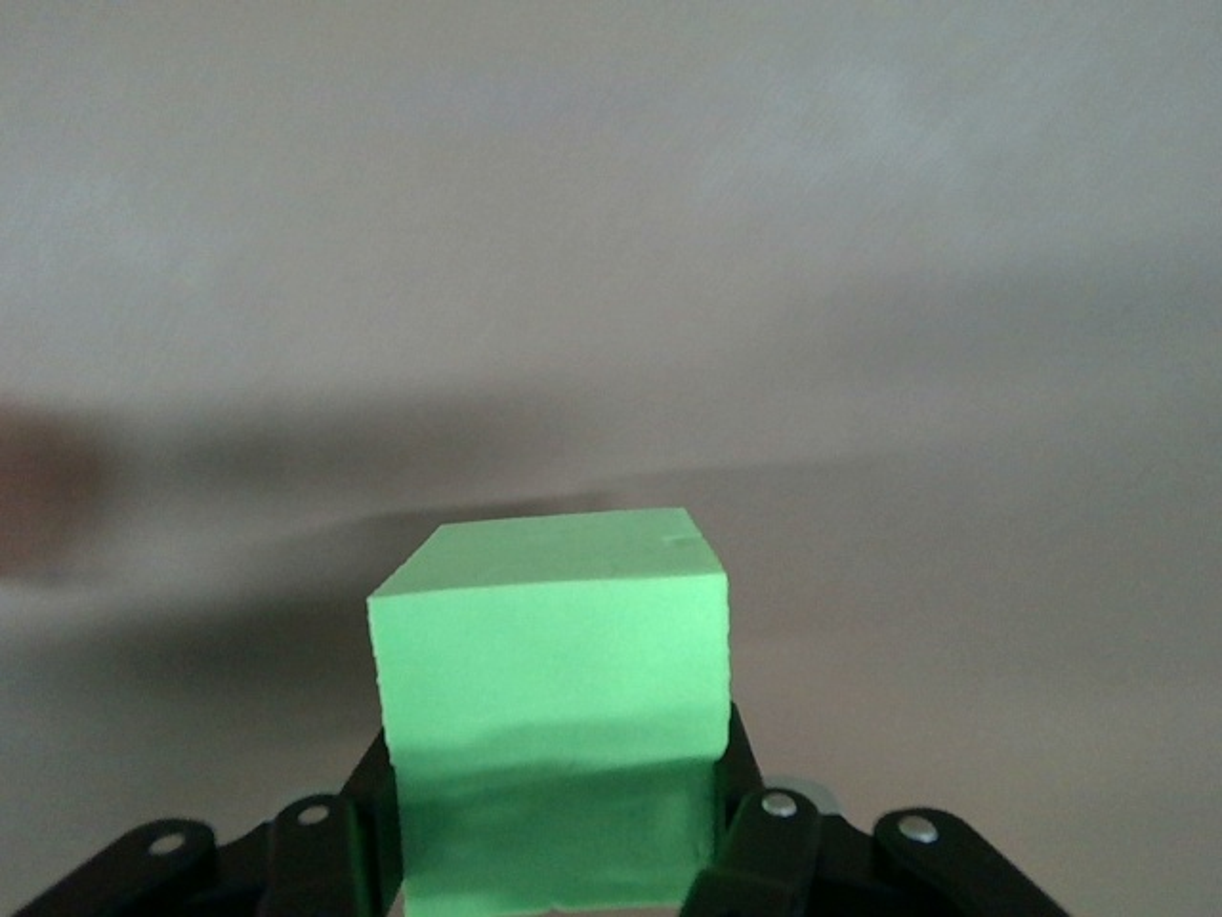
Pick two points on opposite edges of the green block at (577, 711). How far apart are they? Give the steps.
Physical size ≈ 5.7 cm
Edges: (384, 724), (729, 702)
Apparent size = √((729 − 384)² + (724 − 702)²) = 346 px
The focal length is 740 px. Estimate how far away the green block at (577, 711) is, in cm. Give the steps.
Depth = focal length × physical size ÷ apparent size = 740 × 5.7 ÷ 346 = 12.2 cm
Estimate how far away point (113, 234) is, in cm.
22.4
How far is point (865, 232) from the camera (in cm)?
23.3
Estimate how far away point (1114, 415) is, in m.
0.25
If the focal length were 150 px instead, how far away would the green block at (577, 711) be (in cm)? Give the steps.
Depth = focal length × physical size ÷ apparent size = 150 × 5.7 ÷ 346 = 2.5 cm
